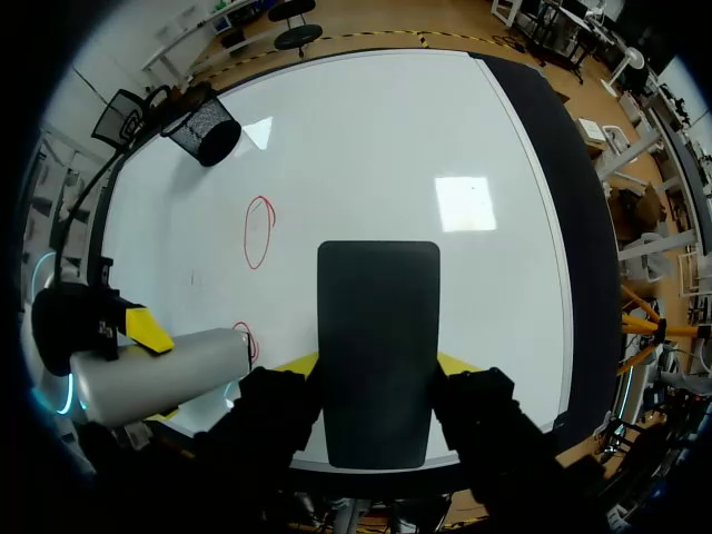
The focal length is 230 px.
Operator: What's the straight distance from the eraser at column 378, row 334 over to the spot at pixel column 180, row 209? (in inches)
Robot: 13.4 in.
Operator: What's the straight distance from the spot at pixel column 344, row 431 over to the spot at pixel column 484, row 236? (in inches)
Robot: 8.2 in.
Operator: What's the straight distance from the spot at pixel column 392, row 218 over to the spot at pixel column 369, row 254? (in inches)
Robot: 5.3 in.
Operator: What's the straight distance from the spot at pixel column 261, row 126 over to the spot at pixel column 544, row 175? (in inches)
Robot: 14.9 in.
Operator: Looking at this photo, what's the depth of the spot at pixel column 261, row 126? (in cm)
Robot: 25.4 cm.
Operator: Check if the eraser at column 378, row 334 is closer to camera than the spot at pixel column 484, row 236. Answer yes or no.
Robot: Yes.
